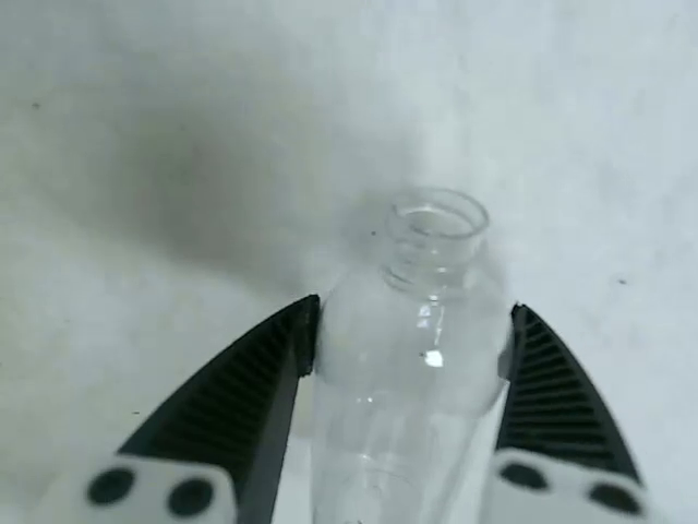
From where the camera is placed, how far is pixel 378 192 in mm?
124

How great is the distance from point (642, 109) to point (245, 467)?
10.8 centimetres

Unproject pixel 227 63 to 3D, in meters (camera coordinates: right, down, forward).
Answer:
(-0.030, -0.045, 0.112)

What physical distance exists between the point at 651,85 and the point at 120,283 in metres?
0.146

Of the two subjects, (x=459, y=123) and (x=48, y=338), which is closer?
(x=459, y=123)

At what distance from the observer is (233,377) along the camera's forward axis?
103 mm

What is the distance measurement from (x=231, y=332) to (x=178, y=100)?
0.225ft

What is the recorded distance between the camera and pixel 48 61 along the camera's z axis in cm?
11.4

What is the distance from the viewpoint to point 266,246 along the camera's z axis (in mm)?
135

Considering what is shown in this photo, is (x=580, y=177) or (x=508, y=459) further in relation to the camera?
(x=580, y=177)

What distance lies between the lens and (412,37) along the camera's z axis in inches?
4.17

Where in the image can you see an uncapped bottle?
(420, 372)

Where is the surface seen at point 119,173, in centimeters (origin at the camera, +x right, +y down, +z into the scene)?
(-6.2, -2.3, 12.8)

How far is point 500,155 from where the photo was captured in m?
0.114

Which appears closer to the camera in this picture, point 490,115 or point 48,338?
point 490,115

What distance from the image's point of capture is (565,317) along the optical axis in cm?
13.6

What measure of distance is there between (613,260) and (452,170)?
0.048 metres

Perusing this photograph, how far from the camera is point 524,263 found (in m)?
0.128
